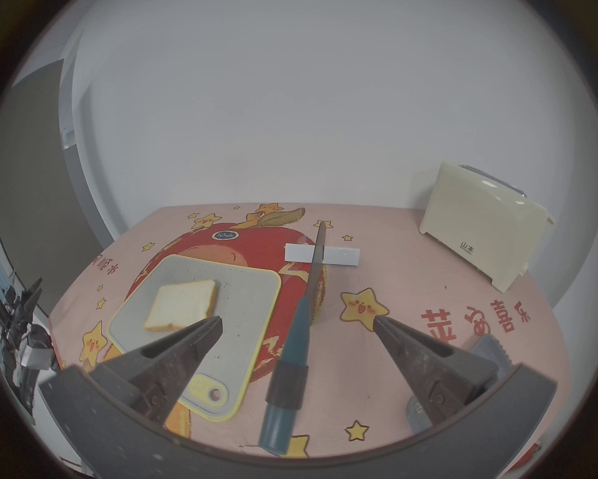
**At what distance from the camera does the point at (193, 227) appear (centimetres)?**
38.1 cm, roughly.

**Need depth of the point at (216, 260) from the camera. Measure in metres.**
The camera is 0.273 m from the point at (216, 260).

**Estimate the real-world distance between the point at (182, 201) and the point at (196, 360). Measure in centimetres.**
My estimate is 61.9 cm.

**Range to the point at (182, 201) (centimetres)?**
It's roughly 51.4 cm from the lens.

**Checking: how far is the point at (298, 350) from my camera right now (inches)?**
Its depth is about 4.0 in.

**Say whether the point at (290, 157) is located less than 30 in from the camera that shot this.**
Yes.

